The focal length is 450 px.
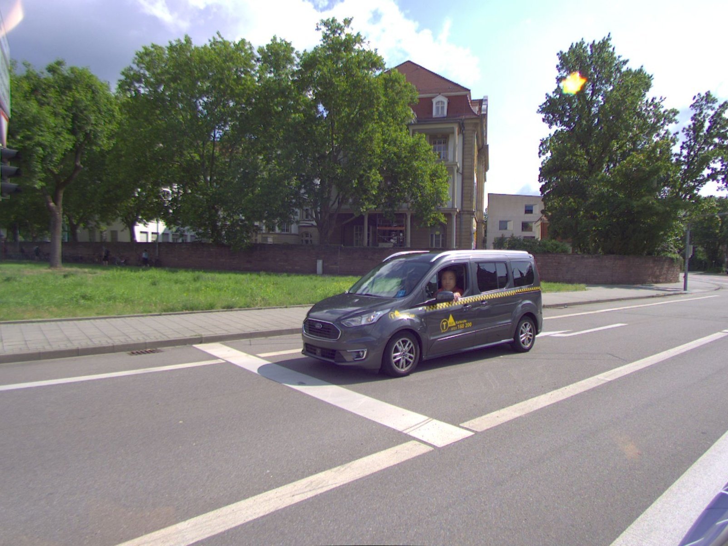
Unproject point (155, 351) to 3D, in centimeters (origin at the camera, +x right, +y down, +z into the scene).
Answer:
(-356, 128, 780)

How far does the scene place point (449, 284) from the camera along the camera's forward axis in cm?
764

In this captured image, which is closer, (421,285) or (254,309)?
(421,285)

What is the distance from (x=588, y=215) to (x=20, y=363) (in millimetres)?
44453

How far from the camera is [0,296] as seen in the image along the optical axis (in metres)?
11.9

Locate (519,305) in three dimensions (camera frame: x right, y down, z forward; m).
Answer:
(2.78, 0.55, 8.03)

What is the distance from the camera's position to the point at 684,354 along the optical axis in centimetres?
781

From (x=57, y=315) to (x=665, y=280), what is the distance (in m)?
44.1

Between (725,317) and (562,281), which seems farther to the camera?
(562,281)

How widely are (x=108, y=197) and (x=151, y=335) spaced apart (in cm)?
3693

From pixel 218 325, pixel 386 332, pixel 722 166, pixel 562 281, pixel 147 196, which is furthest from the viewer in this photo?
pixel 147 196

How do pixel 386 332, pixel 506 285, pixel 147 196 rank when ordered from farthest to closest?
pixel 147 196 → pixel 506 285 → pixel 386 332

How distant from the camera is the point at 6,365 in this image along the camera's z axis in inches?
261

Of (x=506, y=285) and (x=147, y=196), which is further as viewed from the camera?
(x=147, y=196)

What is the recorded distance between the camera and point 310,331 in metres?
6.62

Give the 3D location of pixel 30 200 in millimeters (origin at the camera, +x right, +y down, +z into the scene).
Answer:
(-32097, -6717, 44048)

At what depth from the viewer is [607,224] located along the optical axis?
1450 inches

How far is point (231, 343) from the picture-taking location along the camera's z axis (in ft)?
28.1

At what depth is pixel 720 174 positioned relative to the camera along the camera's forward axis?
1376 inches

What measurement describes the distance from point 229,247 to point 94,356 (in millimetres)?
33400

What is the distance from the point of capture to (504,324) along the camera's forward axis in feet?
25.2

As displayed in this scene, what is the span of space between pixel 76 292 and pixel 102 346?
5.35 meters

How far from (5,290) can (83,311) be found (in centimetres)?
456
